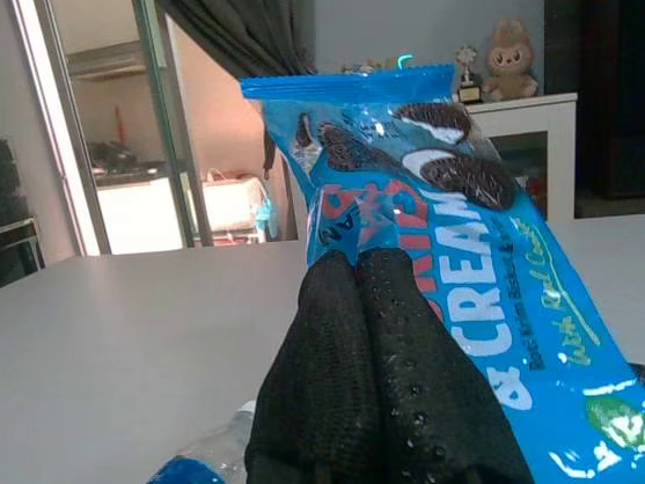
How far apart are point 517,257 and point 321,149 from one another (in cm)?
6.3

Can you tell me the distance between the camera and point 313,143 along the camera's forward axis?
0.141 meters

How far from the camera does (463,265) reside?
125 mm

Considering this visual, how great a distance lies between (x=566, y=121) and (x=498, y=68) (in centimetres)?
30.7

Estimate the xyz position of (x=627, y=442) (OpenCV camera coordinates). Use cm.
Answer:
(6.0, 4.0, 9.2)

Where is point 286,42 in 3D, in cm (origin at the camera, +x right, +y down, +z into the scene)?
(-10.1, -56.4, 132.7)

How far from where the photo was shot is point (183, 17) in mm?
1381

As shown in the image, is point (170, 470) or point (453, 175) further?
point (170, 470)

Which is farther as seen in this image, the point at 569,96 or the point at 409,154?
the point at 569,96

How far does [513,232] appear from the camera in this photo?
0.445ft

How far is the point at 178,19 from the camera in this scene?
138.7 centimetres

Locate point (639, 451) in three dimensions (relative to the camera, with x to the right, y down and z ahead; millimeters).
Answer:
(62, 41, 91)

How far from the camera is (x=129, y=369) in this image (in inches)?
16.80

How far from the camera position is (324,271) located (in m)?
0.089

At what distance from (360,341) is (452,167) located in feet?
0.312

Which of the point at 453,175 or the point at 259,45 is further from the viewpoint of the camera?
the point at 259,45

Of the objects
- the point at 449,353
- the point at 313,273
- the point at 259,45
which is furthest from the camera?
the point at 259,45

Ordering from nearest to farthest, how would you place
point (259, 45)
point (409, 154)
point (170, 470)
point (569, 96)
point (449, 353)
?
1. point (449, 353)
2. point (409, 154)
3. point (170, 470)
4. point (569, 96)
5. point (259, 45)

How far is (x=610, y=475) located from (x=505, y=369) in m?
0.026

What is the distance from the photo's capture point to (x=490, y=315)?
0.115 meters

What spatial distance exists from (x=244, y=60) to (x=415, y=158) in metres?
1.369

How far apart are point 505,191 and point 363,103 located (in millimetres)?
53

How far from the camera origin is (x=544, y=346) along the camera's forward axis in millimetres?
109
